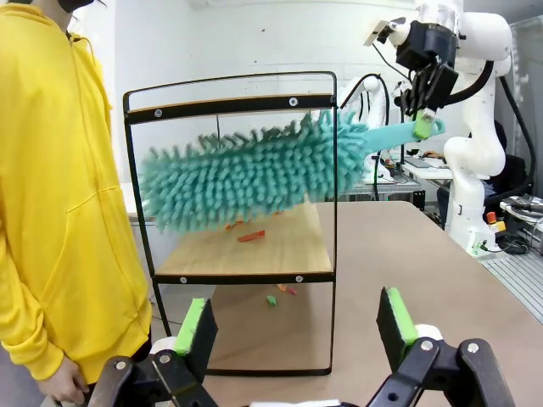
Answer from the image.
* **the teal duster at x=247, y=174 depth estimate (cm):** 31.2
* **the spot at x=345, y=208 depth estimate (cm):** 102.3
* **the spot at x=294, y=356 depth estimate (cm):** 40.4
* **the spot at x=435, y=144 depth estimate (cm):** 332.5
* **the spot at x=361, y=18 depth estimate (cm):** 300.9
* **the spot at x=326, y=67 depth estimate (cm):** 323.1
